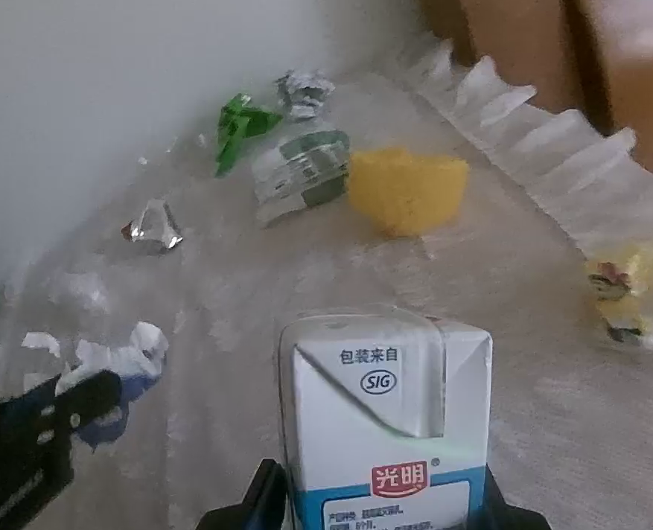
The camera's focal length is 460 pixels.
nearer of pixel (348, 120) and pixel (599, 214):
pixel (599, 214)
